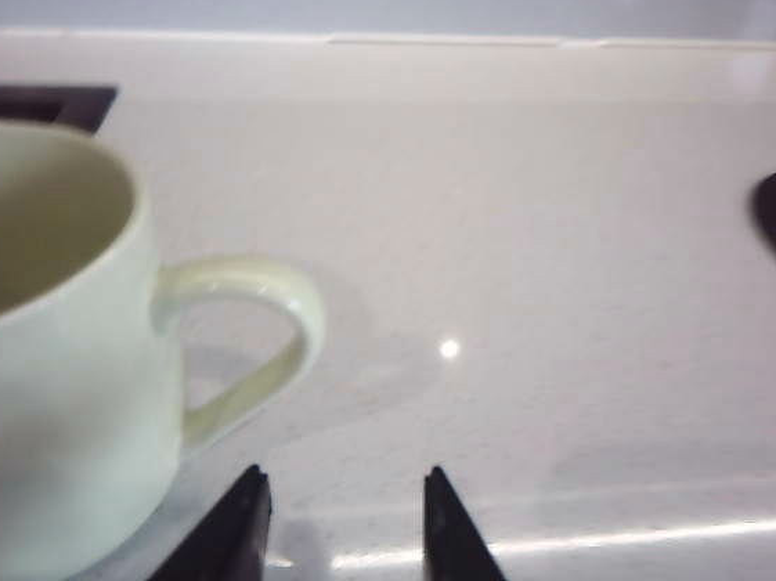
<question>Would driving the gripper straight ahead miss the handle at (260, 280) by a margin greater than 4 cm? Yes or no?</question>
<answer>No</answer>
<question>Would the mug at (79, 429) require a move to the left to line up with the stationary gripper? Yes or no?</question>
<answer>No</answer>
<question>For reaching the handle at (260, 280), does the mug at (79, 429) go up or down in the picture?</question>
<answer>Up</answer>
